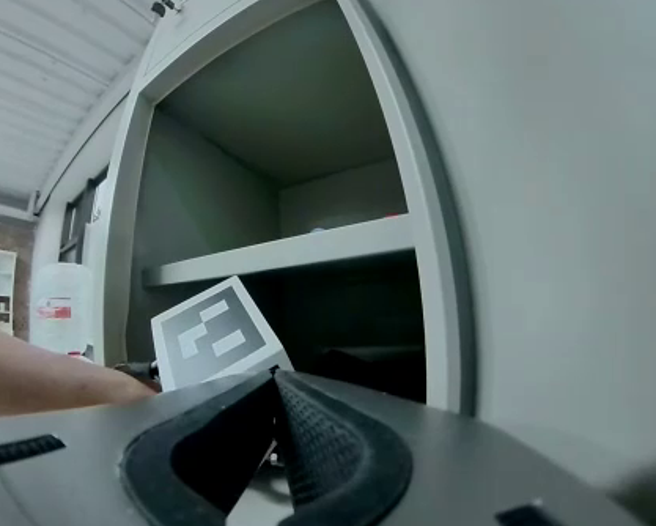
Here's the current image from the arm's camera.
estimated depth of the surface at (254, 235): 45.2 cm
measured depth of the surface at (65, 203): 205.2 cm
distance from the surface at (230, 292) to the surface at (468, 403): 13.0 cm
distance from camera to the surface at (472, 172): 7.4 cm
